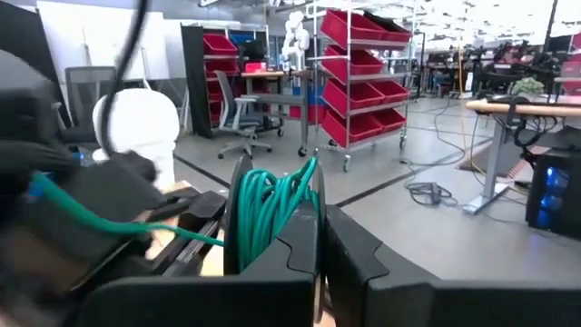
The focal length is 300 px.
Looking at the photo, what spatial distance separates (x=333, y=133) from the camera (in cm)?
312.6

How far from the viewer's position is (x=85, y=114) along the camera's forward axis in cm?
317.8

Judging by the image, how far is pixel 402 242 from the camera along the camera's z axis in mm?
1801

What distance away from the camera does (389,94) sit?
339.3cm

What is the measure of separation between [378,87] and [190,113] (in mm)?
2874

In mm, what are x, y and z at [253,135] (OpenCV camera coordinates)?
(-472, -366, 3658)

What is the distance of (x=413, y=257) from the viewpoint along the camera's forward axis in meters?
1.664

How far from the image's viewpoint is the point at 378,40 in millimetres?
2949

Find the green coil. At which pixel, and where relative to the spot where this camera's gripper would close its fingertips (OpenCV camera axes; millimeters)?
(268, 204), offset (-19, -4, 0)

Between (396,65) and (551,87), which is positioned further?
(396,65)

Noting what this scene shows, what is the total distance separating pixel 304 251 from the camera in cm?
6.8

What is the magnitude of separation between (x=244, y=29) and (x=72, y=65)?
2.575m

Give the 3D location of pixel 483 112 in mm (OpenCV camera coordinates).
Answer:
(1227, -339, 1862)

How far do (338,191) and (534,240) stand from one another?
135.7 centimetres

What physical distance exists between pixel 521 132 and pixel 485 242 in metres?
0.848

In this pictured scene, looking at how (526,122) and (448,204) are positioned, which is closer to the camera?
(526,122)

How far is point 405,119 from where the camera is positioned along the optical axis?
3529 mm
